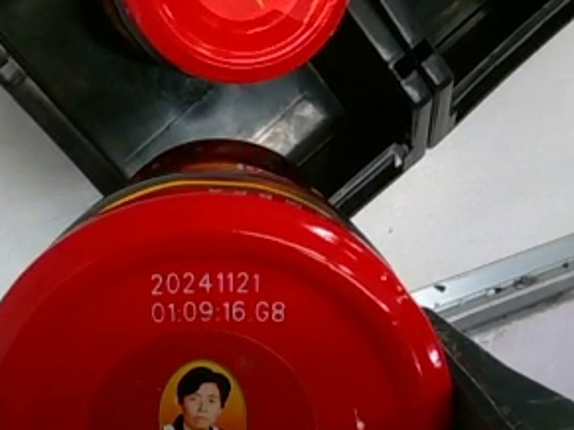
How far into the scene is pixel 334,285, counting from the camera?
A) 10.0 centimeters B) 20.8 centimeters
A) 10.0 centimeters
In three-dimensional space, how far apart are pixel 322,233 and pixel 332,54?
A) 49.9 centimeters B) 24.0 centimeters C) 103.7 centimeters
B) 24.0 centimeters
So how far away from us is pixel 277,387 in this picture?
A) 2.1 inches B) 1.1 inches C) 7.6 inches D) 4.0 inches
D) 4.0 inches
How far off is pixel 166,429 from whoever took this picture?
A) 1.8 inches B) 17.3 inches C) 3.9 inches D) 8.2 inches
C) 3.9 inches
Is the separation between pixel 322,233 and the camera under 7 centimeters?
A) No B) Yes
A) No
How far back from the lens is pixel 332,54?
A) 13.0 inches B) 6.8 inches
A) 13.0 inches
